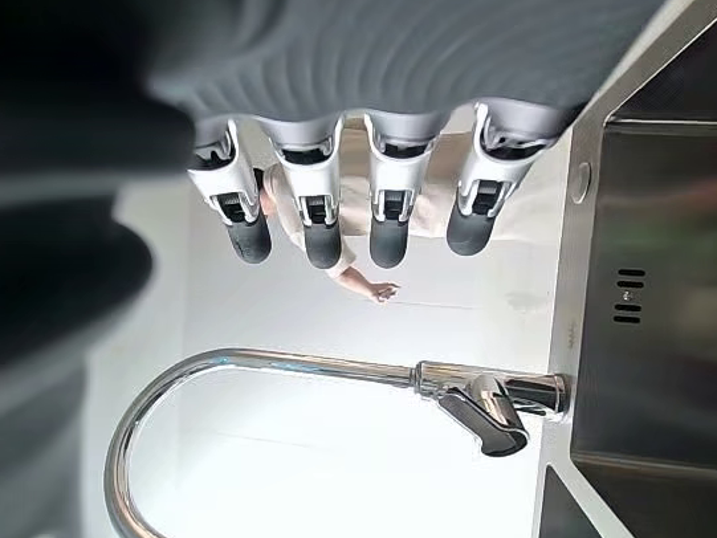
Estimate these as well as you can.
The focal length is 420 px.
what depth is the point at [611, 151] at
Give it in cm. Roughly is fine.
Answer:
39 cm, roughly.
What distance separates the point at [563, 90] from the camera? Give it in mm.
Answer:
About 61 mm from the camera.
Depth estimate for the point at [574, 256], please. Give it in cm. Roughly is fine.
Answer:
Close to 43 cm.
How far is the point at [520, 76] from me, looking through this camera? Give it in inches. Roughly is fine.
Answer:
That's 2 in.
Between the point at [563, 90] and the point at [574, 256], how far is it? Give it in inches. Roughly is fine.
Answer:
It's about 16 in.
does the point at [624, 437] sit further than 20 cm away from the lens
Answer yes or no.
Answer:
Yes
